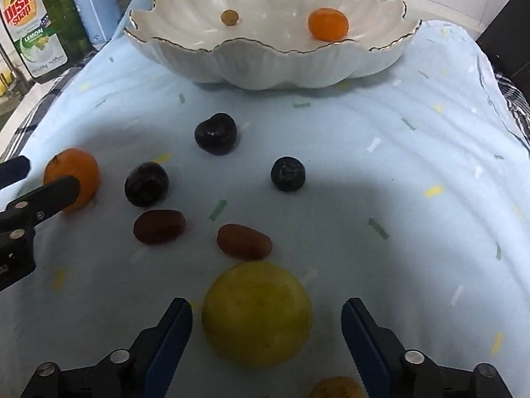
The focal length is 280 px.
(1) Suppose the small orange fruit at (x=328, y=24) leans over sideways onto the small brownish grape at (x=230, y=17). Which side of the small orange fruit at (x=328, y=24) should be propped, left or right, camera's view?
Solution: left
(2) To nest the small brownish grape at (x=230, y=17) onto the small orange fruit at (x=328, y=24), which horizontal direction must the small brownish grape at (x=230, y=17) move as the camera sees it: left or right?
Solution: right
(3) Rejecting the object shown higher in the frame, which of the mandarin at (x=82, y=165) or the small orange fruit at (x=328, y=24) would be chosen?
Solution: the mandarin
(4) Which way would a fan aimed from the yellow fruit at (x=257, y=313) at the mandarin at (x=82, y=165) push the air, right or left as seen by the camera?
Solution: left
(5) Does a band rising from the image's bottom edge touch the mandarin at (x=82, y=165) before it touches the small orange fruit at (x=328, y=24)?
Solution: yes
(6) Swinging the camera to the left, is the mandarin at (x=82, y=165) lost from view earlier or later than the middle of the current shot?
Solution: later
